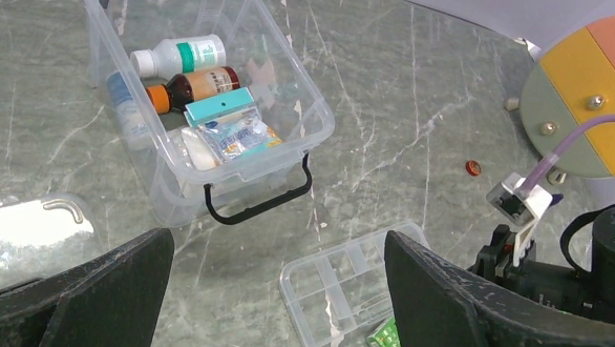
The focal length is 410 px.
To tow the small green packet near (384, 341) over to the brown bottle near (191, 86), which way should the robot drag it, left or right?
Left.

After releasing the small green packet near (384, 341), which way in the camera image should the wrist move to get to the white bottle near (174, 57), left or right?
Left.

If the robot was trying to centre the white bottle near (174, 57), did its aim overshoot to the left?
No.

